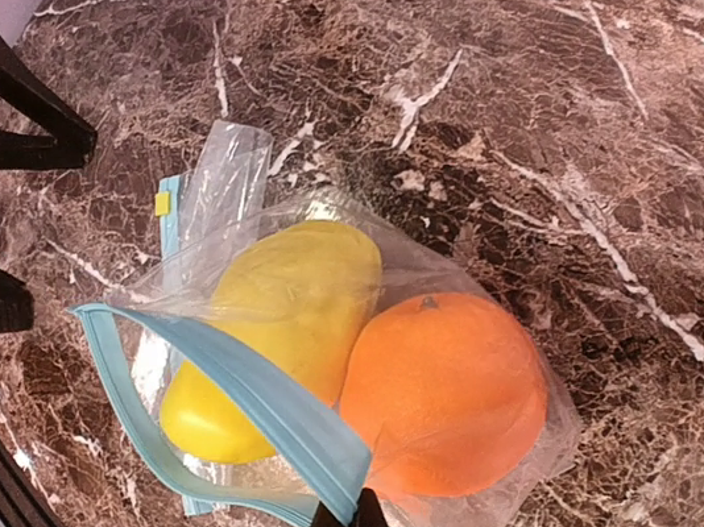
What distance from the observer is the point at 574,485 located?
6.99 inches

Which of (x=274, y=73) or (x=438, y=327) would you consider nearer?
(x=438, y=327)

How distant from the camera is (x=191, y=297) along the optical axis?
23.6 cm

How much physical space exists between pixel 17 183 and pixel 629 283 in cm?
45.3

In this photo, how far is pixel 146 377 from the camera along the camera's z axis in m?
0.24

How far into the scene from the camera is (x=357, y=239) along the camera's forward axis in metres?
0.19

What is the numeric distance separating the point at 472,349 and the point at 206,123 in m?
0.21

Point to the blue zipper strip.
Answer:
[248,403]

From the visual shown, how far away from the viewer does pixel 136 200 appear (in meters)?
0.27

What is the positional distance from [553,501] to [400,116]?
208 mm

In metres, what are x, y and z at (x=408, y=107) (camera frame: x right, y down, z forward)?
(0.030, -0.083, 0.229)

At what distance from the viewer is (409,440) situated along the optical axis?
13.5cm

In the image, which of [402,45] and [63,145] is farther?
[402,45]

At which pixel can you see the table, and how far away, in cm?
(597,160), 19.8 cm

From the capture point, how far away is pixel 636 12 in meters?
0.20

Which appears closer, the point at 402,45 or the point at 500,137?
the point at 500,137

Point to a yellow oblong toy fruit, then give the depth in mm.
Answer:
(273, 332), 159 mm

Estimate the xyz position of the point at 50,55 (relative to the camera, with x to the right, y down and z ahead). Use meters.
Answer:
(-0.291, -0.205, 0.341)

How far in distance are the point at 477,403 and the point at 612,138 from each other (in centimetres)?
15.5

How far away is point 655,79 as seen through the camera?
0.636ft
